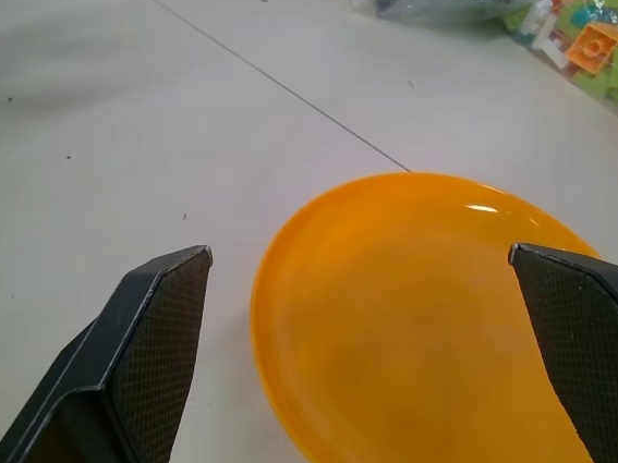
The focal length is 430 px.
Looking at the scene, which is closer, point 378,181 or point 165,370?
point 165,370

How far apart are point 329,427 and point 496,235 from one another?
0.523 feet

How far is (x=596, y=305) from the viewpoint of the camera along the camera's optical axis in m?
0.074

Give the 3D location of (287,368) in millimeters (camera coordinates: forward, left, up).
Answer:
(203, 10, -65)

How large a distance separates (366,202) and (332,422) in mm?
136

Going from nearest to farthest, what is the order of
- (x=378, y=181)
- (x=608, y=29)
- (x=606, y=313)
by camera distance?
(x=606, y=313)
(x=378, y=181)
(x=608, y=29)

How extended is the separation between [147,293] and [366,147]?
0.289 m

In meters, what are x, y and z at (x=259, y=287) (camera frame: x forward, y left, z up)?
(0.224, 0.026, -0.029)

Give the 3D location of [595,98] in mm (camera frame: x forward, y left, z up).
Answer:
(418, -275, 128)

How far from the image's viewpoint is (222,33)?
44.2 cm

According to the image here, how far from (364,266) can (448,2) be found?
0.310 m

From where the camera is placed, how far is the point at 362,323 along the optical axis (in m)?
0.228

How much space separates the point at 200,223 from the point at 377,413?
5.97 inches

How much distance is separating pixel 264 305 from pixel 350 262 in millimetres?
61

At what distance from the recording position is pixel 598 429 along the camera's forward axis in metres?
0.073

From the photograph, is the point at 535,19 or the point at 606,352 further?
the point at 535,19

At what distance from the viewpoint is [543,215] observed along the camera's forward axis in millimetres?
264

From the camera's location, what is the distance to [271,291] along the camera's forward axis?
229 mm

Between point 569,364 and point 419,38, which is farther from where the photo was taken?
point 419,38

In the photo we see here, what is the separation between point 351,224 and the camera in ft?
0.879

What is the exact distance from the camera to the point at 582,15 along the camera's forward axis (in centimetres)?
38.6

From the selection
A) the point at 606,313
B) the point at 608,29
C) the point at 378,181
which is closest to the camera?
the point at 606,313

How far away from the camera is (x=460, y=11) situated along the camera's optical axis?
1.394 feet
